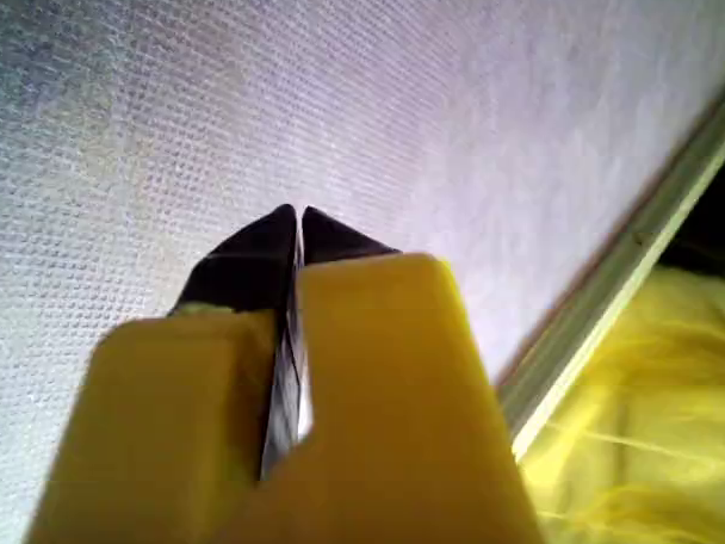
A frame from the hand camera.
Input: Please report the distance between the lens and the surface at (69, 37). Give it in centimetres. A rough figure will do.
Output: 10 cm
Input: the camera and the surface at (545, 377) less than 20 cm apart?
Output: no
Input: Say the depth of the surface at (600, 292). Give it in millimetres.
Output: 350 mm
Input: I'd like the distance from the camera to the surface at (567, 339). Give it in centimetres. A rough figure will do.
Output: 34 cm
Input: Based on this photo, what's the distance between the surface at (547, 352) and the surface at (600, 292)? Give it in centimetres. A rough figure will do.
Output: 5 cm
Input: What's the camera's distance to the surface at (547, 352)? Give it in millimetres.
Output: 334 mm
